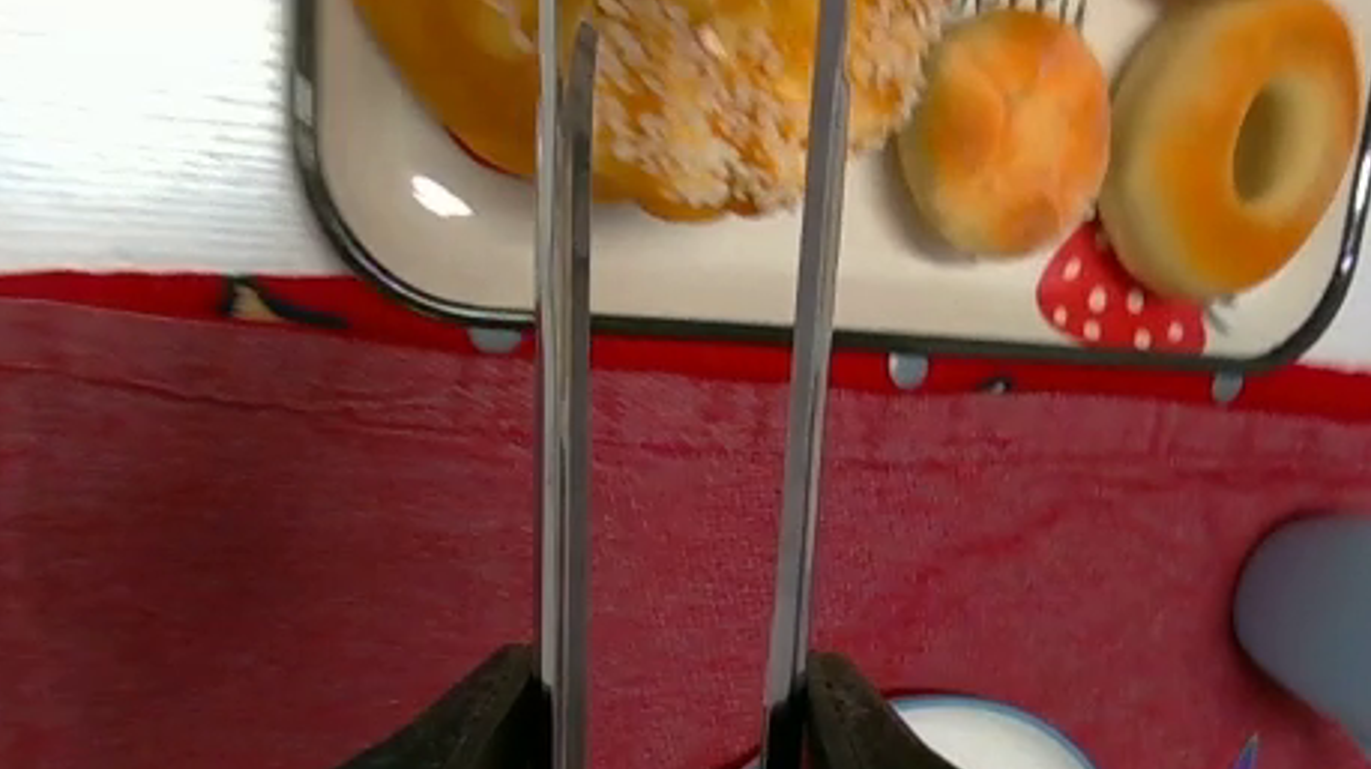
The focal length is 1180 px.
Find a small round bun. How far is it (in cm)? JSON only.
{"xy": [1004, 130], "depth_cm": 31.6}
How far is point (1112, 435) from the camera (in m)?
0.39
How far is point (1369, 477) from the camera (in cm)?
44.7
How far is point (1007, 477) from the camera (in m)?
0.37
